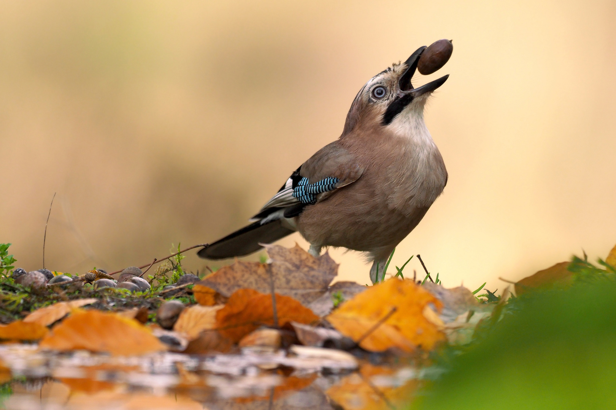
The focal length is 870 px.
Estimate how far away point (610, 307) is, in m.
0.346
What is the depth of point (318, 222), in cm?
70.0
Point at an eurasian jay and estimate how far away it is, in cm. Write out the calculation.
Location: (357, 177)
Edge pixels: (209, 259), (448, 76)
Size in pixels = √((448 - 209)² + (259 - 76)²) = 301 px
Real size ≈ 24.0 cm
Distance = focal length × real size / size in pixels = 870 × 24.0 / 301 = 69.4 cm
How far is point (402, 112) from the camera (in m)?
0.711
